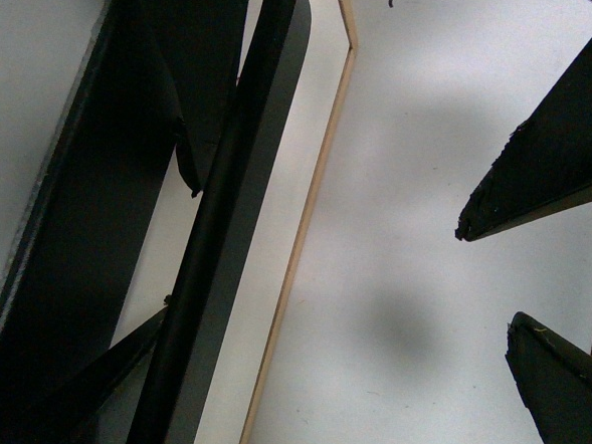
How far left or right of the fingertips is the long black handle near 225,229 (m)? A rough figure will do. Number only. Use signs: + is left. 0.02
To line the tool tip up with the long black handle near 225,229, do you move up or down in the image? up
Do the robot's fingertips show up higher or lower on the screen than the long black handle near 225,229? lower
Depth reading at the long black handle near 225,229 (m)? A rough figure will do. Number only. 0.07
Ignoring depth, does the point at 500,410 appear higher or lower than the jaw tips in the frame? lower
